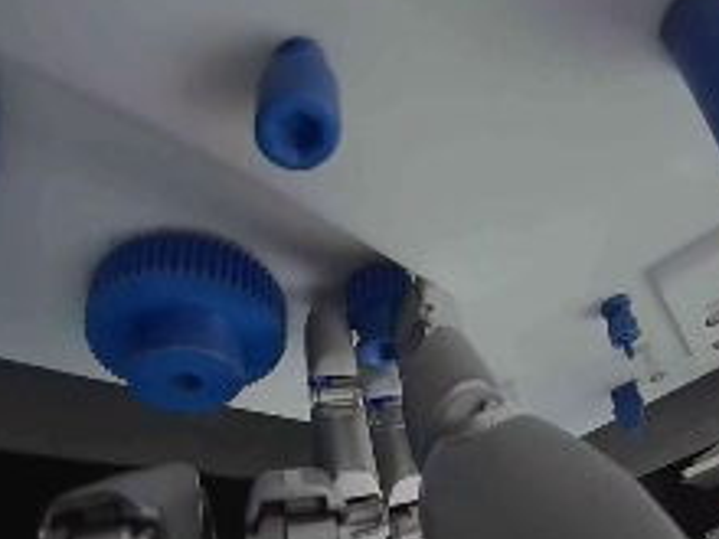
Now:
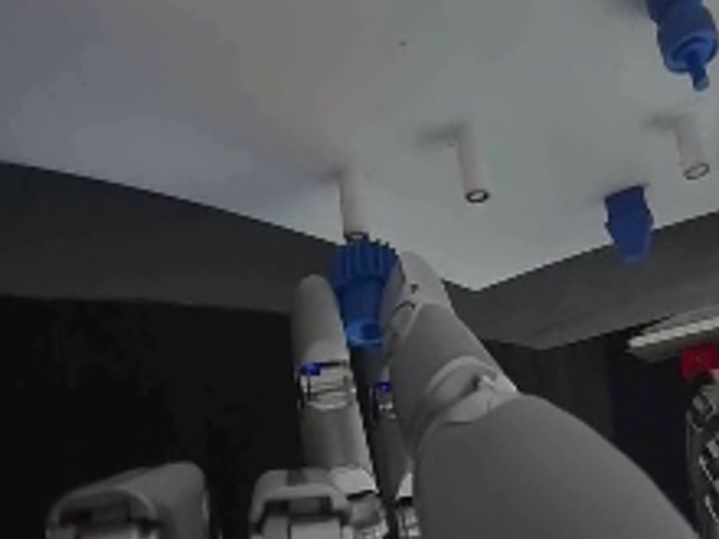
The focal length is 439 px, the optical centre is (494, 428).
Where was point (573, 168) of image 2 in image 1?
[583, 380]
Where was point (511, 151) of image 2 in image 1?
[541, 382]
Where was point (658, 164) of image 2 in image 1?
[641, 364]
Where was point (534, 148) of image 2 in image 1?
[554, 378]
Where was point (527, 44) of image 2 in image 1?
[540, 338]
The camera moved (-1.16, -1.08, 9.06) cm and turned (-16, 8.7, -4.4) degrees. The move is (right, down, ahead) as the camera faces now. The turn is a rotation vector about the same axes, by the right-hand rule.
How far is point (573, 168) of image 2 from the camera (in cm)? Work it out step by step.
In image 1: (583, 380)
Lens distortion: too large to triangulate
Estimated depth ≈ 15.6 cm
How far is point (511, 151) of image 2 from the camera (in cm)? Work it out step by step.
In image 1: (541, 382)
Lens distortion: too large to triangulate
Estimated depth ≈ 13.7 cm
